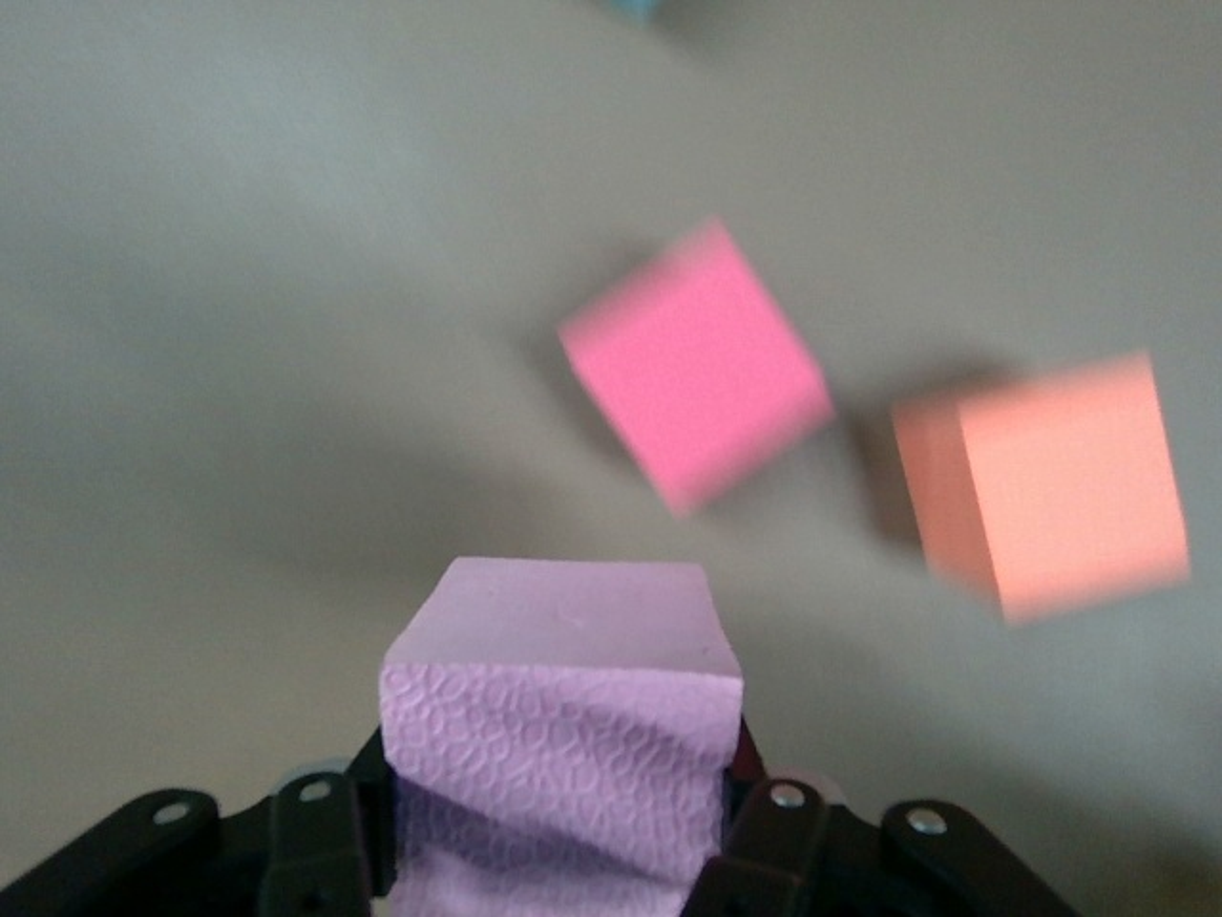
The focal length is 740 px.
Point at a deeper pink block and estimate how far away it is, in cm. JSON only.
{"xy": [697, 363], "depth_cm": 22.4}
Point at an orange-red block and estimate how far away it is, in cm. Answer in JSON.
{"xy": [1053, 488], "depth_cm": 21.8}
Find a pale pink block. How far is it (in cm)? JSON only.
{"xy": [562, 700], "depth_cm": 11.7}
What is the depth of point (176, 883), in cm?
9.9
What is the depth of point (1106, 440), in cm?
21.7
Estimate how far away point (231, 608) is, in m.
0.300
